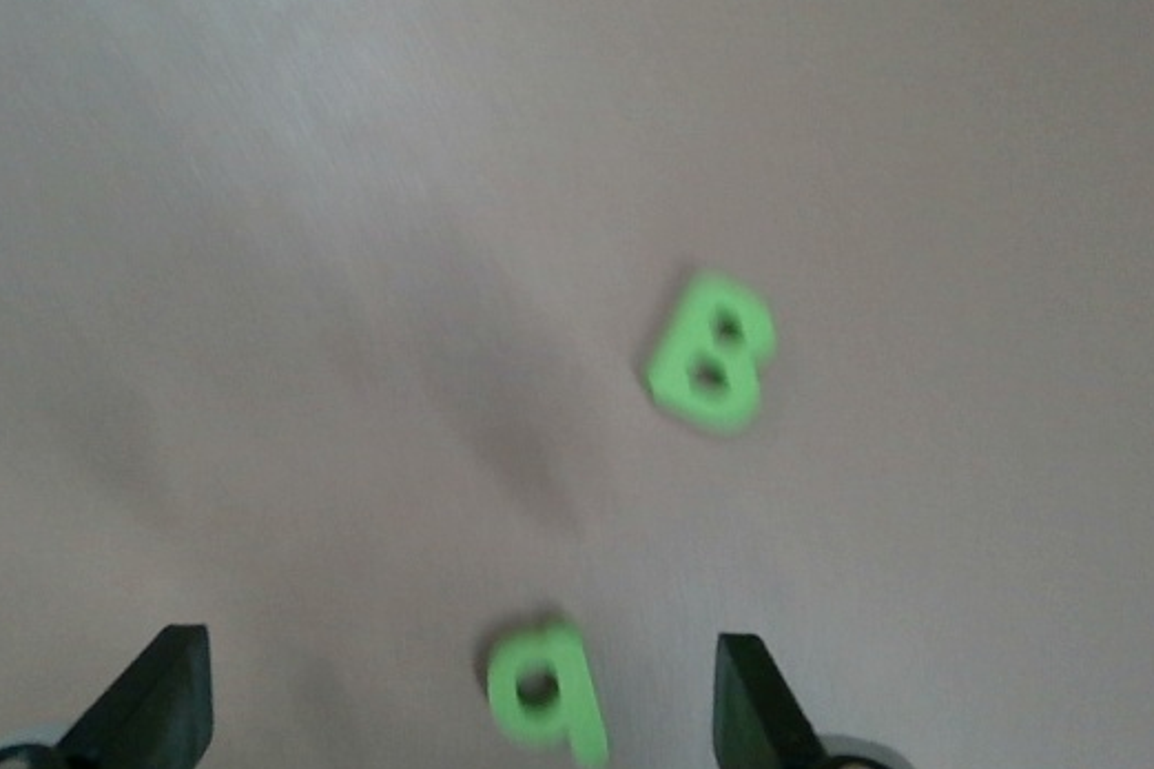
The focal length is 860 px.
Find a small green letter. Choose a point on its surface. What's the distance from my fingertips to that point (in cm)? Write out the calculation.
Where the fingertips would meet: at (464, 673), depth ≈ 16.4 cm
Small green letter: at (539, 670), depth ≈ 20.2 cm
Ahead = object depth - fingertip depth = 20.2 - 16.4 = 3.8 cm
Right of the fingertips ≈ 1.5 cm
Down from the fingertips ≈ 1.3 cm
Straight-line distance = sqrt(ahead^2 + right^2 + down^2) = sqrt(3.8^2 + 1.5^2 + 1.3^2) = 4.3 cm
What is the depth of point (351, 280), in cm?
20.0
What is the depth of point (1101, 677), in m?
0.22
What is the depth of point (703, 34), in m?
0.21
